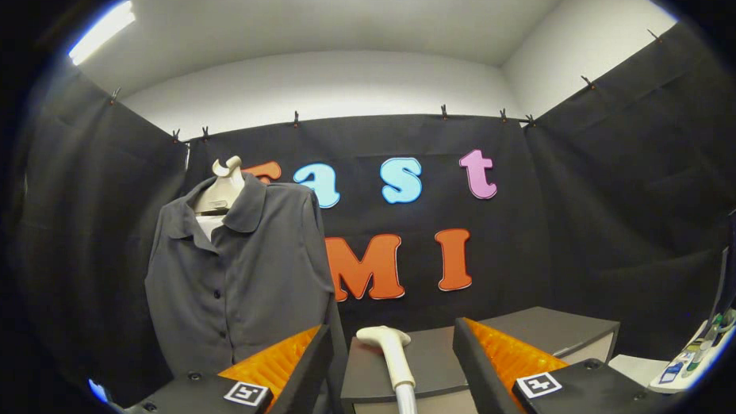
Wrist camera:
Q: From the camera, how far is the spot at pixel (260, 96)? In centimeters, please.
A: ~187.9cm
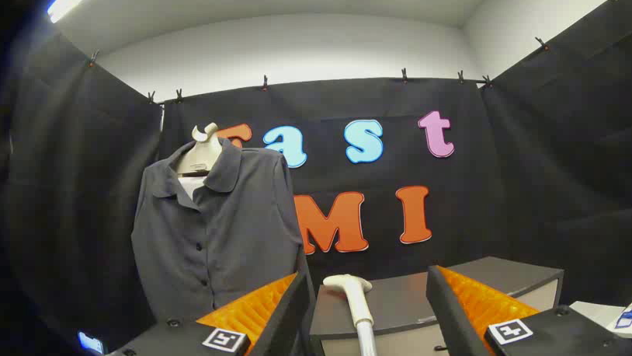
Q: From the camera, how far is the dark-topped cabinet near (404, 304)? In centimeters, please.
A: ~42.7cm
